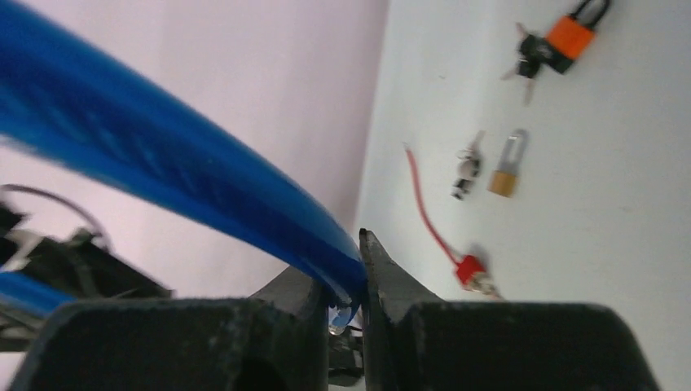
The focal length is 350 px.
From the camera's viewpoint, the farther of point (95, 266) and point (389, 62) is point (389, 62).
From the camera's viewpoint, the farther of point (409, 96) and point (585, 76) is point (409, 96).
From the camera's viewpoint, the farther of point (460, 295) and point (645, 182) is point (460, 295).
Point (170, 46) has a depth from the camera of 0.69 m.
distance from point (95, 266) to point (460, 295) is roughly 0.40 m
